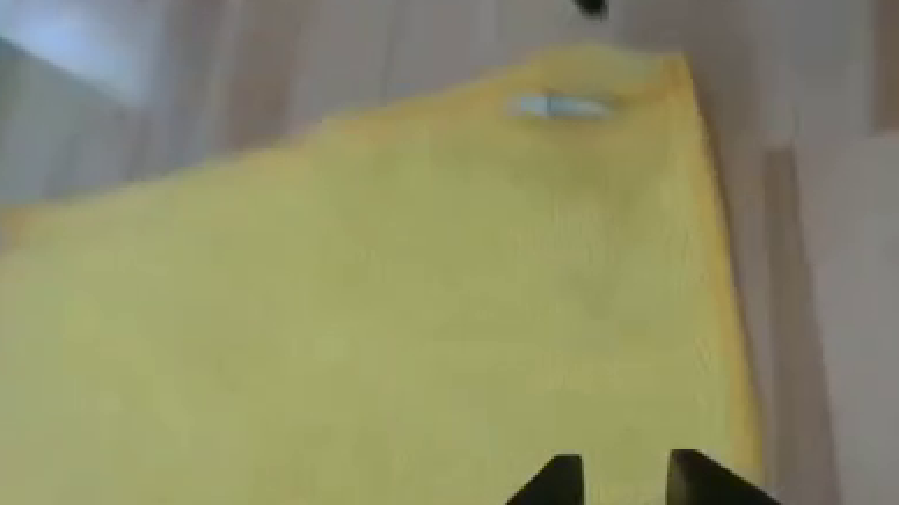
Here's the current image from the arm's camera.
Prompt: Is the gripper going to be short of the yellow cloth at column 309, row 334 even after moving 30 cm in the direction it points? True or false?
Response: false

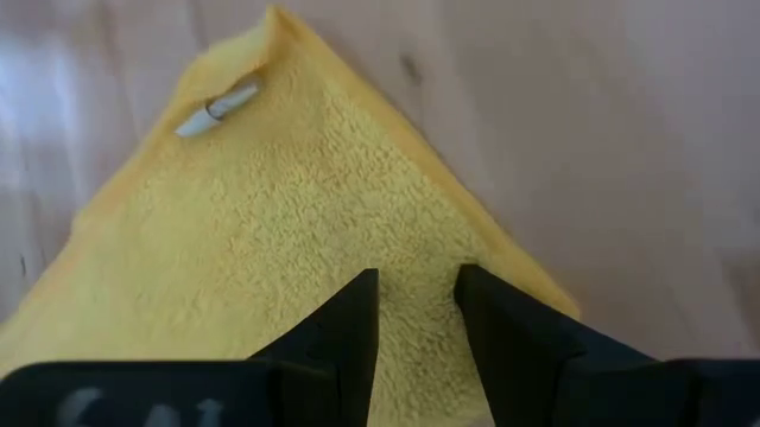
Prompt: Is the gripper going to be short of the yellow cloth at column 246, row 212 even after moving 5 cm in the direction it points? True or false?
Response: false

